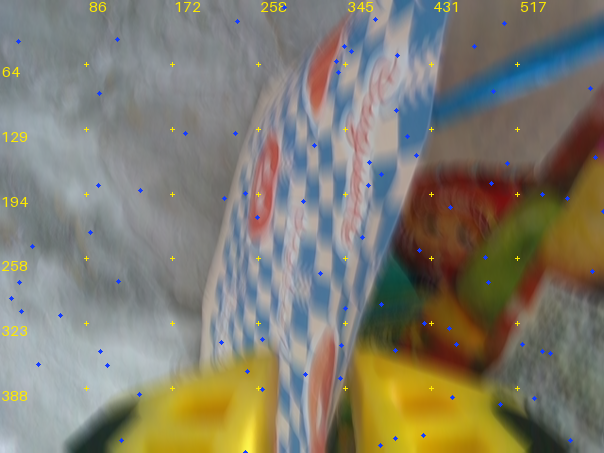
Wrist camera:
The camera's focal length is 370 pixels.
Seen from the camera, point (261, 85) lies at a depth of 34.3cm.
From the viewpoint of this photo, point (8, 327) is 25.9cm away.
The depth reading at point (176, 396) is 6.7cm.
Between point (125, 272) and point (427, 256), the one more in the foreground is point (427, 256).
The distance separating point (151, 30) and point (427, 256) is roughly 27.9cm.
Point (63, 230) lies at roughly 27.3cm from the camera.
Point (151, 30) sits 29.9cm from the camera.
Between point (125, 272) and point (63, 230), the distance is 5.3cm.
